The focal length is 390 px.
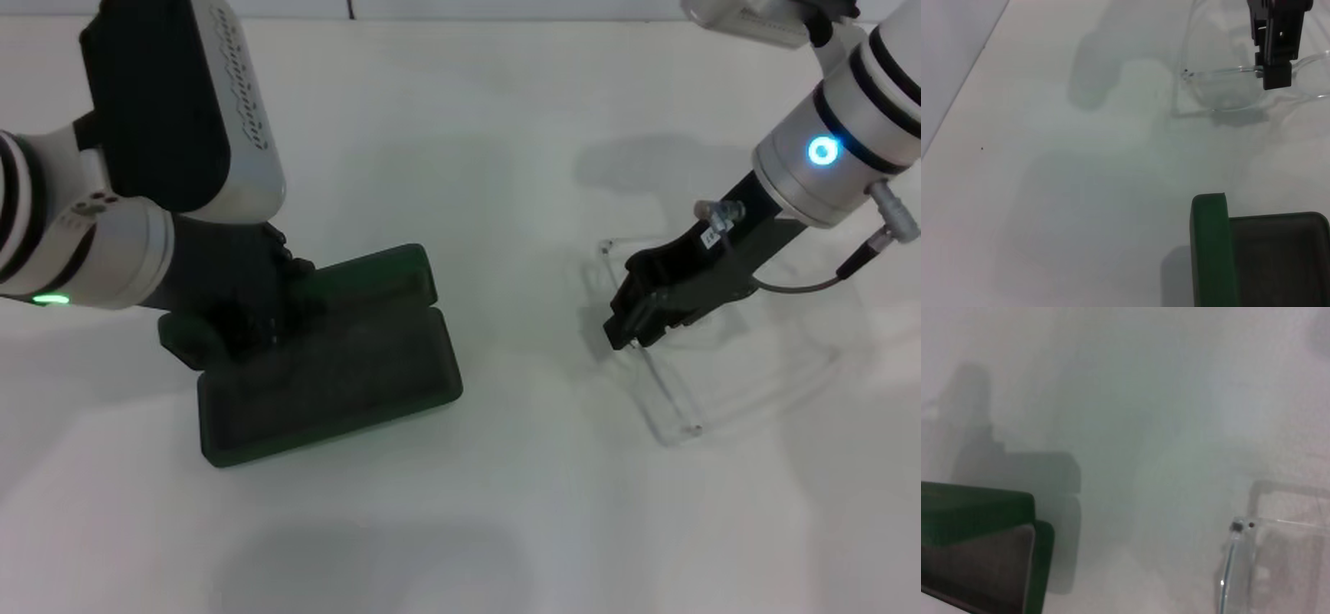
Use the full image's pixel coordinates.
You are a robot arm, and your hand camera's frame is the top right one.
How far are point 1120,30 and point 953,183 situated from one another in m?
0.21

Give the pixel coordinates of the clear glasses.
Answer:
(1221, 89)

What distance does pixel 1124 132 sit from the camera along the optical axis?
0.32 meters

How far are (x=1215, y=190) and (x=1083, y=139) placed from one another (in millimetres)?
120

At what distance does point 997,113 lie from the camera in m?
0.38

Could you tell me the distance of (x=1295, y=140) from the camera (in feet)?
0.90

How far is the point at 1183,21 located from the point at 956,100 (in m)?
0.24

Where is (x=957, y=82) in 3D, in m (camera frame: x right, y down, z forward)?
(-0.169, -0.075, 0.406)

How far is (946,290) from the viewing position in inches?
12.00

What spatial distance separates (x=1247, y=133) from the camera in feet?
0.94

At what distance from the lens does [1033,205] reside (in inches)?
12.44

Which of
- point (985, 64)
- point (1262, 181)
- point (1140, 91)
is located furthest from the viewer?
point (985, 64)

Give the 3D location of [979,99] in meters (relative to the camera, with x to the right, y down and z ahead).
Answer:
(-0.143, -0.056, 0.395)

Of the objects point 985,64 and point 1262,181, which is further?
point 985,64

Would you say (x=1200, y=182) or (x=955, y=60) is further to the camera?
(x=955, y=60)

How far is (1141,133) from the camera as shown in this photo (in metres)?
0.32

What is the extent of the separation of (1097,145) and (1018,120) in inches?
3.55

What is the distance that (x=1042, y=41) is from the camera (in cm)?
40.7
